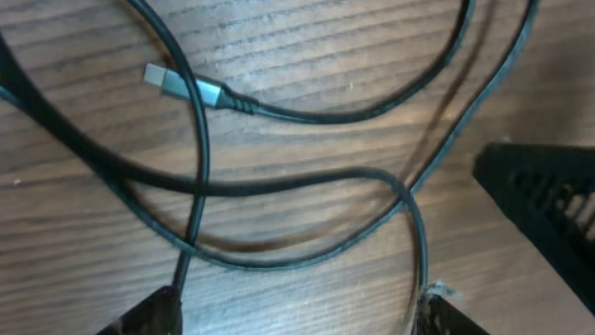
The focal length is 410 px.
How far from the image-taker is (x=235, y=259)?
0.600 feet

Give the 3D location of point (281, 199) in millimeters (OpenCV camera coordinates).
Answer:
(-7, 14, 183)

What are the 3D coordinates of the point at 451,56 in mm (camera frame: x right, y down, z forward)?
(72, -52, 190)

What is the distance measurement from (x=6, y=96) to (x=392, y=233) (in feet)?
0.558

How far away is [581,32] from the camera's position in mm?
210

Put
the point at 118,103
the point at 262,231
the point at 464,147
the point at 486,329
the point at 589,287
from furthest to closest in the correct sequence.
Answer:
the point at 486,329
the point at 464,147
the point at 262,231
the point at 118,103
the point at 589,287

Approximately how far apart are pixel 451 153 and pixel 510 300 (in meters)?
0.103

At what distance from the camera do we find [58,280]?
16.4cm

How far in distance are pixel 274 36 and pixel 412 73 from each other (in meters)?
0.066

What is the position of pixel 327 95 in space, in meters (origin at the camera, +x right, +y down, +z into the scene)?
(0.013, -0.031, 0.178)

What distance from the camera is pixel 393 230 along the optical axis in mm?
203

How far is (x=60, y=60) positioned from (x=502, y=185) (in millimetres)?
171

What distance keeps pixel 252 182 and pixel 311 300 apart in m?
0.067

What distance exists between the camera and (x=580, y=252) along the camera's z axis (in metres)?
0.142

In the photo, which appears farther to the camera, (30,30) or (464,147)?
(464,147)

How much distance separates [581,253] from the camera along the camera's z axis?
14.2 cm

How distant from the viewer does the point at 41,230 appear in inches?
6.21

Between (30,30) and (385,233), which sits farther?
(385,233)

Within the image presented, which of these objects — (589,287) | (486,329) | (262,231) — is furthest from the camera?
(486,329)

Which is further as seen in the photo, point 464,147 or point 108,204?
point 464,147

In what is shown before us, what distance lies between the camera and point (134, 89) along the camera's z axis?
0.513 feet

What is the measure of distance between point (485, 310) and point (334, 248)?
0.107 metres

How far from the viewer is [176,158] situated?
6.54 inches
